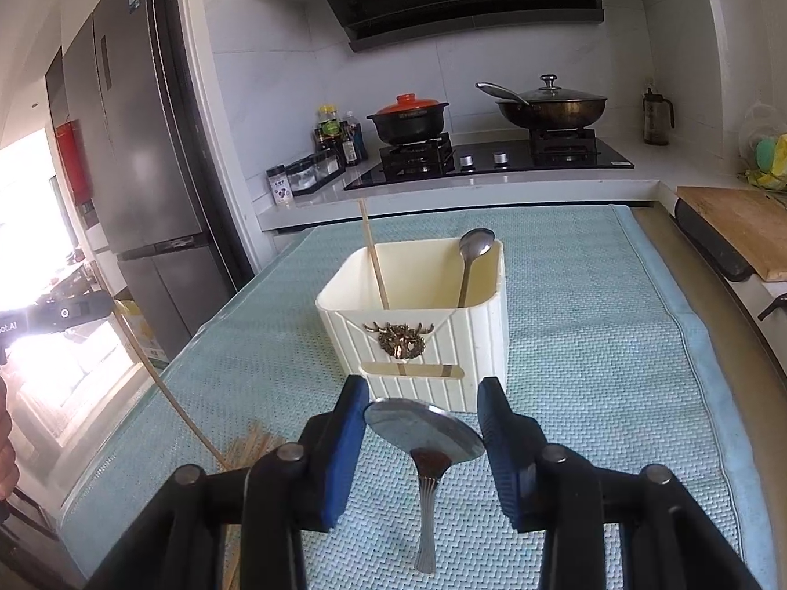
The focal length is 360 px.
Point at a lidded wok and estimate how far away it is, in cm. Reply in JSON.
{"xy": [549, 109], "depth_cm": 75.3}
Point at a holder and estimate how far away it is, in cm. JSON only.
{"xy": [416, 335], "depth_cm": 27.7}
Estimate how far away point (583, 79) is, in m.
0.976
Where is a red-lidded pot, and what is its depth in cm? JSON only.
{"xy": [407, 118], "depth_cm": 91.1}
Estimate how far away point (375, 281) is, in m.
0.378
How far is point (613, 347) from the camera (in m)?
0.345
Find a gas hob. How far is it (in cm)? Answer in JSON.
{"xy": [485, 161], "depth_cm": 88.0}
